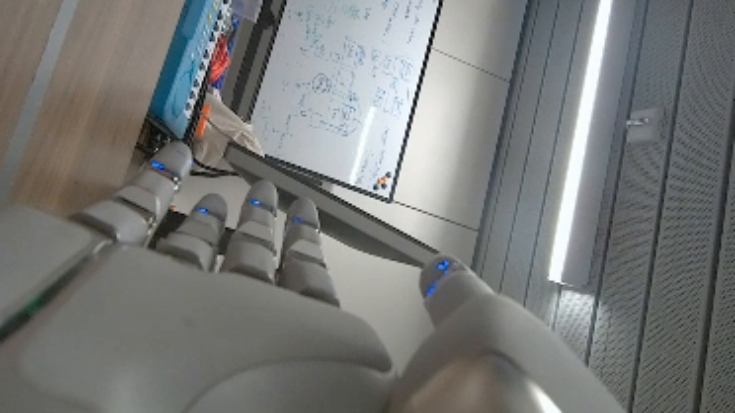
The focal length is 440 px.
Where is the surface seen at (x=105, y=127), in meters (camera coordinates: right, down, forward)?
(-0.230, -0.064, 0.361)

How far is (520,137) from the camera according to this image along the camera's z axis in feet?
7.84

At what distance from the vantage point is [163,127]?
0.60 meters

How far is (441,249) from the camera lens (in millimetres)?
2475

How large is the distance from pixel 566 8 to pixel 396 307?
170.3 cm

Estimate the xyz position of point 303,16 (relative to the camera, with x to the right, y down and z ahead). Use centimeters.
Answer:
(-31.4, -84.5, 201.7)

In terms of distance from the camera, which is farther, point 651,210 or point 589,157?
point 589,157

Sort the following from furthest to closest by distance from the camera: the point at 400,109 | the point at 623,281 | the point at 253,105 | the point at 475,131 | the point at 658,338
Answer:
the point at 475,131, the point at 400,109, the point at 253,105, the point at 623,281, the point at 658,338

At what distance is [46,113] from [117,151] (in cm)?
18.1

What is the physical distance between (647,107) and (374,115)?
1101 mm

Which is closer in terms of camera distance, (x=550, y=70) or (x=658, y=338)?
(x=658, y=338)

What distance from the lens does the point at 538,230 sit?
2.11 m

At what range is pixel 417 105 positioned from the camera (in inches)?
94.47

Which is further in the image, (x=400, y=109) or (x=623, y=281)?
(x=400, y=109)

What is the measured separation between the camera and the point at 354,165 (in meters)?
2.10

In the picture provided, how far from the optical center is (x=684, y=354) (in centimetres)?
143.6

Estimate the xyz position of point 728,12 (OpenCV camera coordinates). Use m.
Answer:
(1.192, -0.603, 1.515)

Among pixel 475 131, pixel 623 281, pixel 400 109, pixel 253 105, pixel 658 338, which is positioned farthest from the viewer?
pixel 475 131

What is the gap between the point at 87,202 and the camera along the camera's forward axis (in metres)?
0.38

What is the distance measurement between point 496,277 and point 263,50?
5.101 ft

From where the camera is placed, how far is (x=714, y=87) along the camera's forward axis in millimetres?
1509

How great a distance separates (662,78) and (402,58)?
1067 mm

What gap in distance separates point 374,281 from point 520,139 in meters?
1.05
